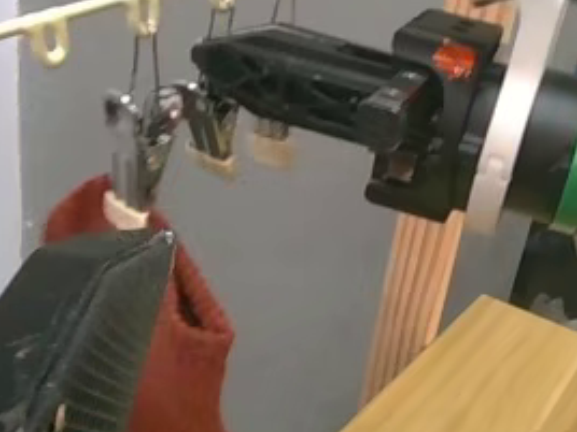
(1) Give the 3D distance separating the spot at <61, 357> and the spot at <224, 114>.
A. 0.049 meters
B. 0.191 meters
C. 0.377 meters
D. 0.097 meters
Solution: B.
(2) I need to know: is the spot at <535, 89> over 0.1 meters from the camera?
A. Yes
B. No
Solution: A.
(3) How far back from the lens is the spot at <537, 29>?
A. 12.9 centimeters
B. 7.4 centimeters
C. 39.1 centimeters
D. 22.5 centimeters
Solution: D.
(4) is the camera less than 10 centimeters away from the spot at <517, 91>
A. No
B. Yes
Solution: A.
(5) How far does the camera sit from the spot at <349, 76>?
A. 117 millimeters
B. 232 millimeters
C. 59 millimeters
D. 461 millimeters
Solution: B.
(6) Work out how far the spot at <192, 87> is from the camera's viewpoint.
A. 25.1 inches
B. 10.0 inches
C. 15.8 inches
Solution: B.
